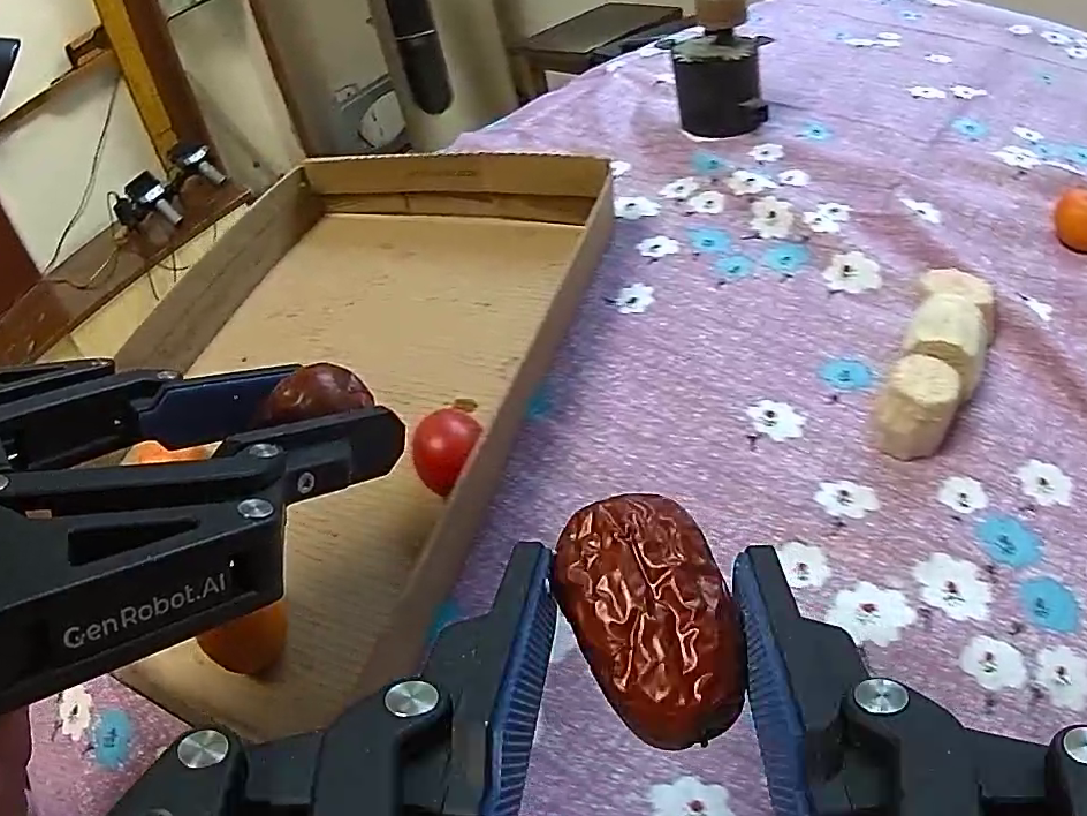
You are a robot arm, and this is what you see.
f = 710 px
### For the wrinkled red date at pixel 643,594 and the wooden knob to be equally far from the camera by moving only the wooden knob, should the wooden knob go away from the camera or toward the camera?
toward the camera

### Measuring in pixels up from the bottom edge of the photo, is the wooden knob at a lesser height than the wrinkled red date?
no

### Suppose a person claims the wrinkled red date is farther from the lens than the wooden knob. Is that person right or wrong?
wrong

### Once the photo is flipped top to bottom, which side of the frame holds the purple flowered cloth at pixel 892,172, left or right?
right

